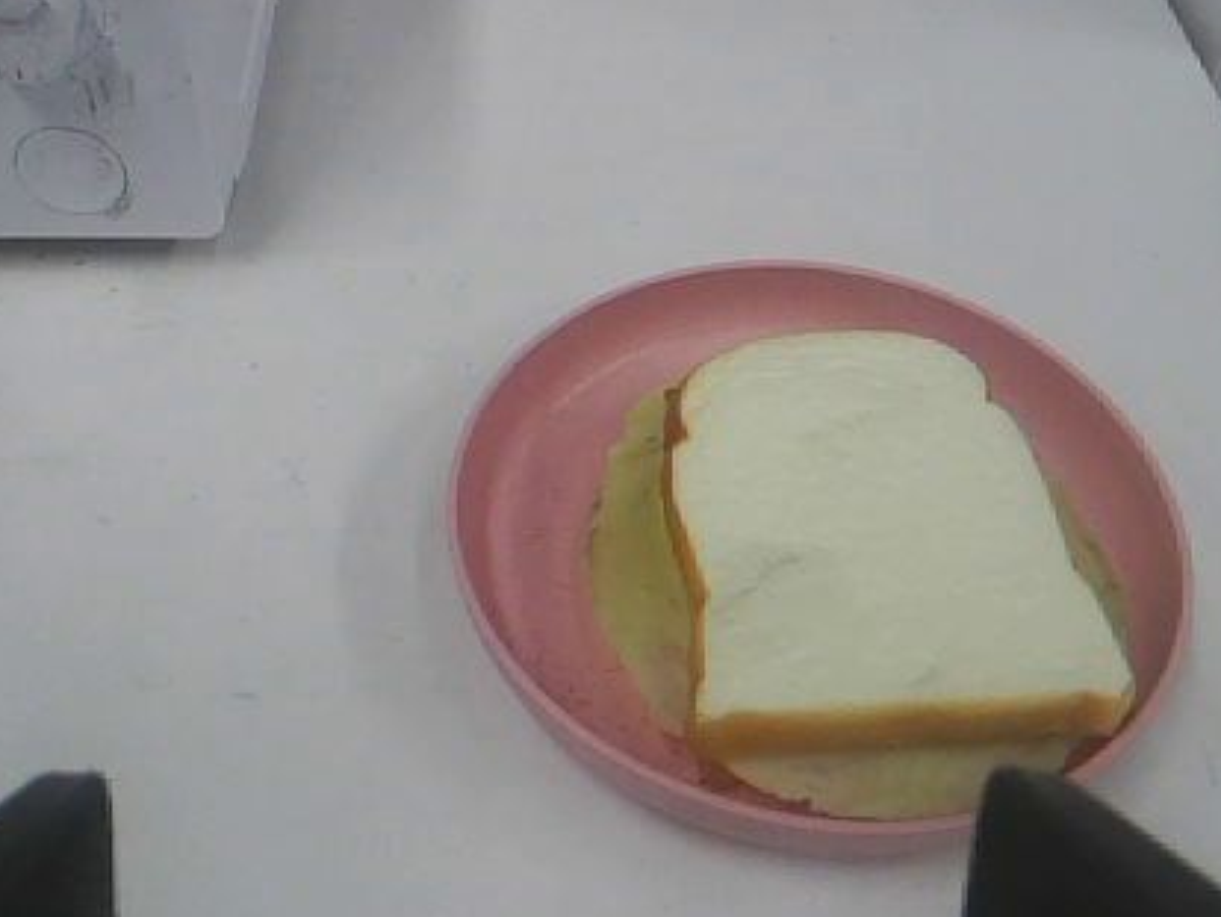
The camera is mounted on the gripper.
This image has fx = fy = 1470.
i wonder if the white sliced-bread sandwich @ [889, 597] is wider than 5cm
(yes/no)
Yes.
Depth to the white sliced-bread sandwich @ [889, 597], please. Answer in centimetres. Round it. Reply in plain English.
Close to 37cm.
